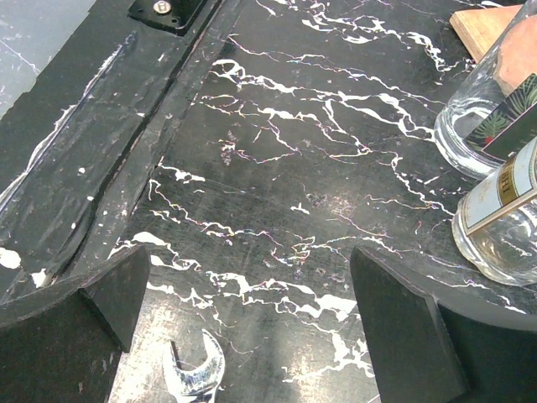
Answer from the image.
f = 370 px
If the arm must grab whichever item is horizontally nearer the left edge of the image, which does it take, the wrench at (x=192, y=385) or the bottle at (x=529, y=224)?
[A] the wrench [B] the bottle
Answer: [A]
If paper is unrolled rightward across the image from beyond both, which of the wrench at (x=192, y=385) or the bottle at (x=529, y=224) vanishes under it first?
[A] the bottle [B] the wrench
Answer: [B]
